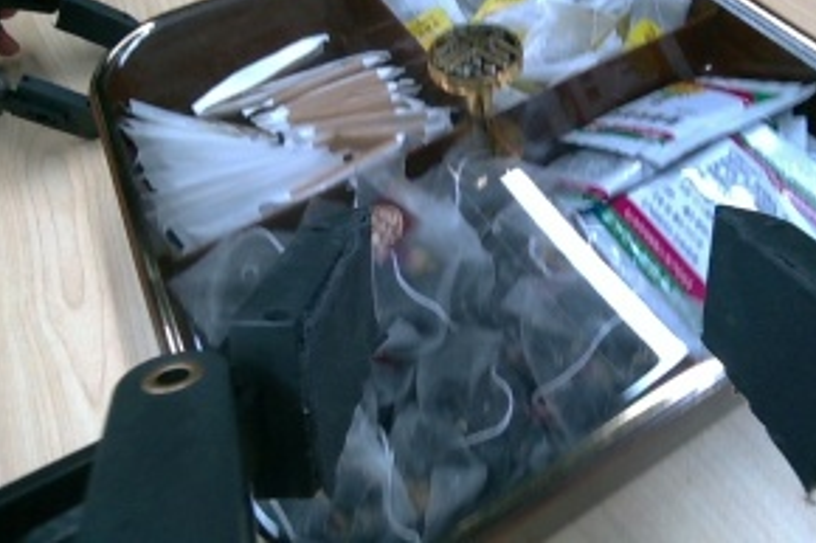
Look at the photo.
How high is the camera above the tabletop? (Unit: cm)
21.8 cm

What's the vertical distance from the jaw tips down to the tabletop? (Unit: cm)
12.5 cm

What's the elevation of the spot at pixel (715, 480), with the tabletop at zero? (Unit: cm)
0.0 cm

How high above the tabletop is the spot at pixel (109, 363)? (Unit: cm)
0.0 cm

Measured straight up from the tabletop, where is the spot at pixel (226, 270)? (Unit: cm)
5.7 cm

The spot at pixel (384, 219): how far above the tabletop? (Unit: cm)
6.0 cm

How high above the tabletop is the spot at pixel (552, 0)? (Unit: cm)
5.8 cm

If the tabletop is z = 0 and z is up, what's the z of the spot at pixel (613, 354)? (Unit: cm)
5.5 cm

